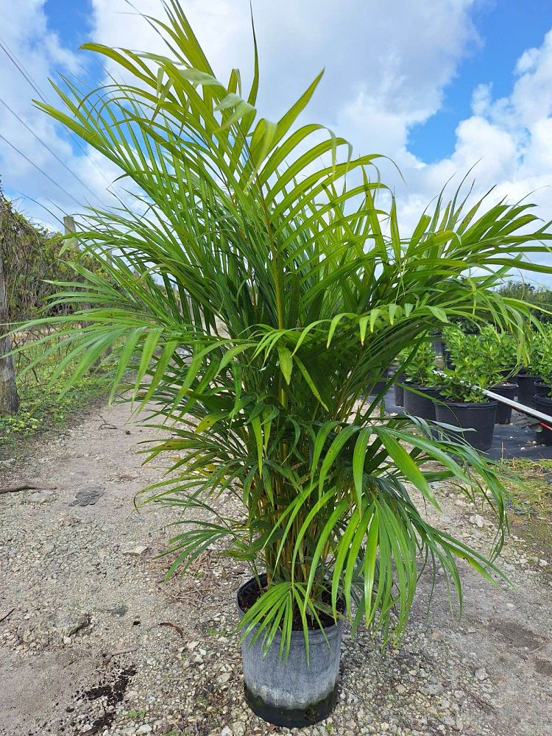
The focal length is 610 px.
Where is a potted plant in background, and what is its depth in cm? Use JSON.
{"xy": [498, 367], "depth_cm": 361.8}
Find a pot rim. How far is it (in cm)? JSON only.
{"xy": [296, 633], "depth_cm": 145.3}
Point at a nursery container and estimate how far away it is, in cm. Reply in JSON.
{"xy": [293, 674], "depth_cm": 147.7}
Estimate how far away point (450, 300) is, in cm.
125.6
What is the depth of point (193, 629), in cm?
183.1
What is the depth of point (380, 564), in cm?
117.9
